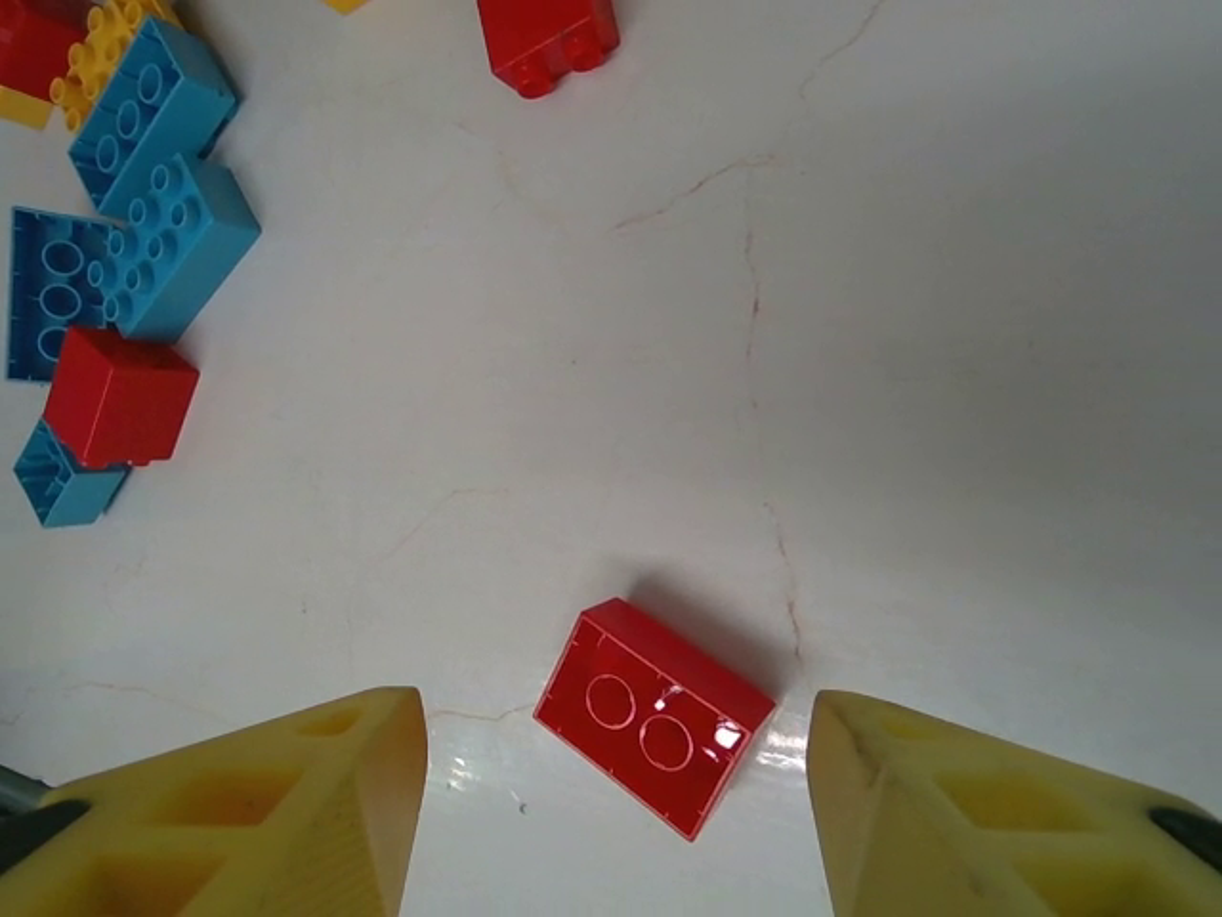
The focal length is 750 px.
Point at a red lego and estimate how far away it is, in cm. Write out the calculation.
Position in the image: (652, 711)
Edge pixels: (561, 656), (731, 769)
Apparent size = √((731 - 561)² + (769 - 656)²) = 204 px
True size ≈ 4.7 cm
Depth = focal length × true size / apparent size = 750 × 4.7 / 204 = 17.3 cm
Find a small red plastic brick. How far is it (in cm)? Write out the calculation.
Position in the image: (121, 392)
Edge pixels: (102, 467), (135, 340)
Apparent size = √((135 - 102)² + (467 - 340)²) = 131 px
True size ≈ 4.8 cm
Depth = focal length × true size / apparent size = 750 × 4.8 / 131 = 27.5 cm
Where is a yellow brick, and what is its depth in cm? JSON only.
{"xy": [35, 119], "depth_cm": 32.0}
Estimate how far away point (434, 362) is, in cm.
22.6
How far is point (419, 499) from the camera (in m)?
0.230
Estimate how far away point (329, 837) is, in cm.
6.5
